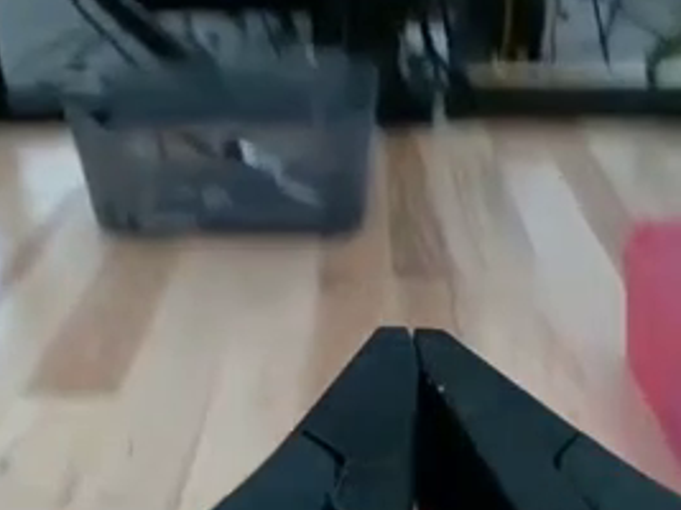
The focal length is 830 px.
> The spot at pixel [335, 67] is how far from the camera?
From the viewpoint of this photo, the spot at pixel [335, 67] is 23.7 inches away.
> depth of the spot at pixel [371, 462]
Seen from the camera, the spot at pixel [371, 462] lies at a depth of 2.7 inches.
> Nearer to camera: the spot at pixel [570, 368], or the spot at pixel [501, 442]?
Weighing the spot at pixel [570, 368] against the spot at pixel [501, 442] for camera distance, the nearer is the spot at pixel [501, 442].
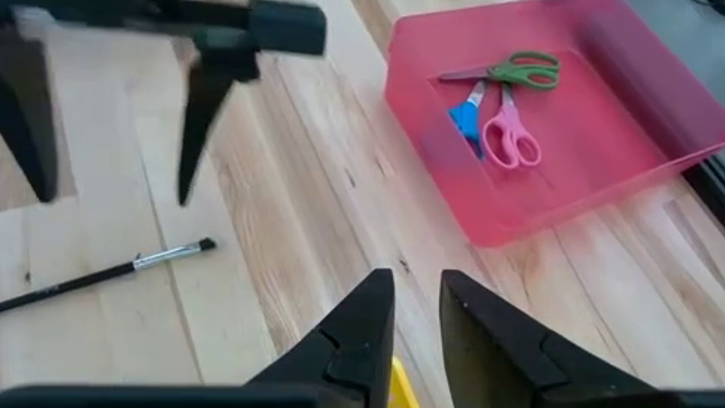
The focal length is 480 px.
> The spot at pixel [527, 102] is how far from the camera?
From the viewpoint of this photo, the spot at pixel [527, 102] is 17.9 inches away.
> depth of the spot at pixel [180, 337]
Seen from the camera, the spot at pixel [180, 337] lies at a depth of 11.4 inches.
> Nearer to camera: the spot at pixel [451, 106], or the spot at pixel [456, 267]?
Weighing the spot at pixel [451, 106] against the spot at pixel [456, 267] for camera distance, the nearer is the spot at pixel [456, 267].
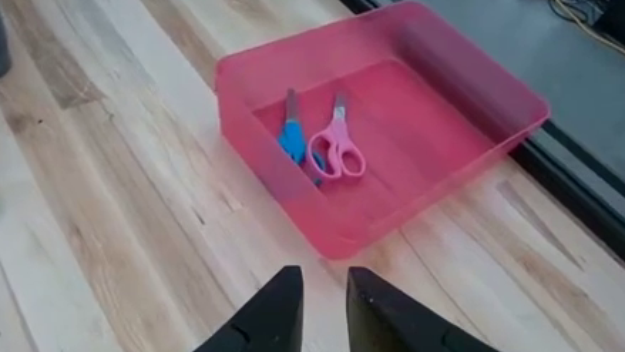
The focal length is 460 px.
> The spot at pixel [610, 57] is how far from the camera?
From the viewpoint of this photo, the spot at pixel [610, 57] is 99.8 inches away.
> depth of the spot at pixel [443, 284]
Seen from the camera, the spot at pixel [443, 284] lies at a depth of 14.9 inches.
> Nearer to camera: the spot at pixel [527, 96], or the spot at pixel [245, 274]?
Weighing the spot at pixel [527, 96] against the spot at pixel [245, 274] for camera distance, the nearer is the spot at pixel [245, 274].
